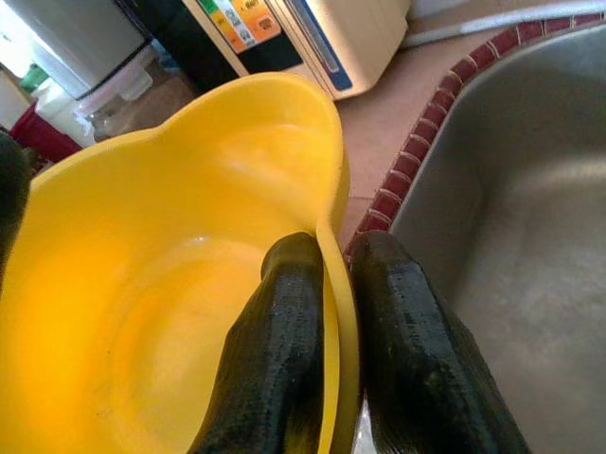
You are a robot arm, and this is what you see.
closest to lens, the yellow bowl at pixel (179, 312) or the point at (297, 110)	The point at (297, 110).
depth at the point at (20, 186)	7.0 cm.
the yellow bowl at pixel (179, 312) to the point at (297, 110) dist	8.4 cm.
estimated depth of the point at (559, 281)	32.7 cm.
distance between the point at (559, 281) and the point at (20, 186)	38.3 cm.
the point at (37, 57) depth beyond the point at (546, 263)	6.5 cm.
